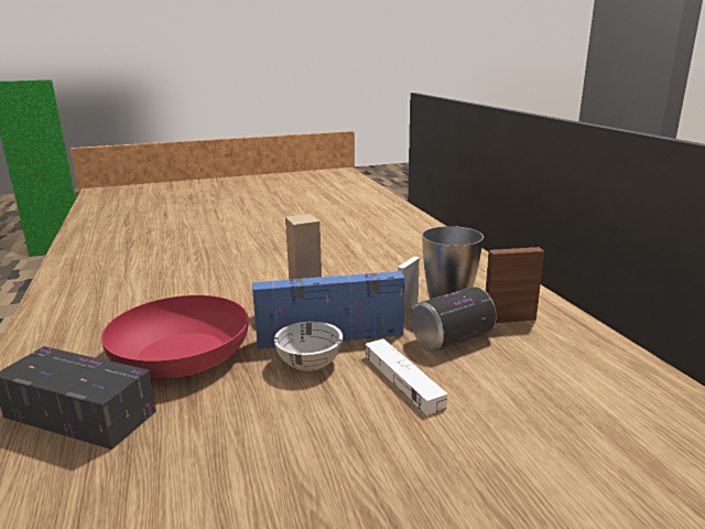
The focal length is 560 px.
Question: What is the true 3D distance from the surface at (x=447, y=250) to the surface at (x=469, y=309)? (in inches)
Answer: 4.2

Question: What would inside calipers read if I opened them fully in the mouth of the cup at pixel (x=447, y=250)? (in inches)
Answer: 3.8

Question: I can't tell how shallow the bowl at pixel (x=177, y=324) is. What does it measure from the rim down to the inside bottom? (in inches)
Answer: 1.9

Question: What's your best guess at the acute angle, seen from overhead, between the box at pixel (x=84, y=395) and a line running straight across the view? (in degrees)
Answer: 21

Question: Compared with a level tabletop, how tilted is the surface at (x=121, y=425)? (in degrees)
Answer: 90

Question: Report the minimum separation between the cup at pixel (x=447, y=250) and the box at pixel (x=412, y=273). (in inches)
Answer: 0.3

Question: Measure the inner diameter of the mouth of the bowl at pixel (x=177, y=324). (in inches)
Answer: 7.8

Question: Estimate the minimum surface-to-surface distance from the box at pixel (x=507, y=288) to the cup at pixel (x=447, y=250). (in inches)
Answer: 0.7

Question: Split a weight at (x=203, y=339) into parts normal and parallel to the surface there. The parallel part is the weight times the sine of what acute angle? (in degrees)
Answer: 1

